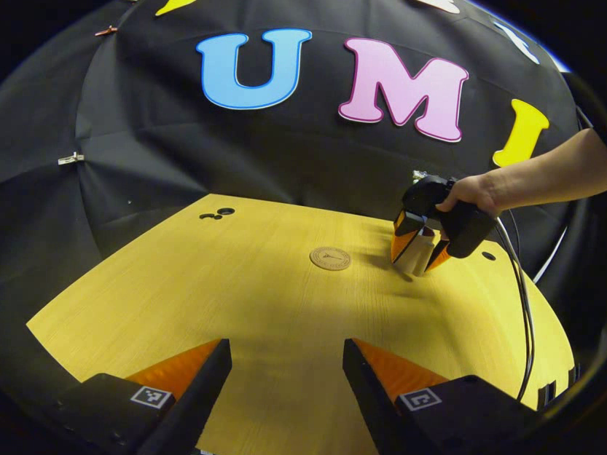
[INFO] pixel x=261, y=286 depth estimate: 38.2 centimeters
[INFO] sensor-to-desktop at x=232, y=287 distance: 36.8 centimeters
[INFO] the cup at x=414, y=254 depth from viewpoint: 41.0 centimeters
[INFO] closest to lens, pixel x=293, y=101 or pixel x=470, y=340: pixel x=470, y=340
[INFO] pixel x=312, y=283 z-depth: 40.5 centimeters
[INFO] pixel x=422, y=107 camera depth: 50.1 centimeters
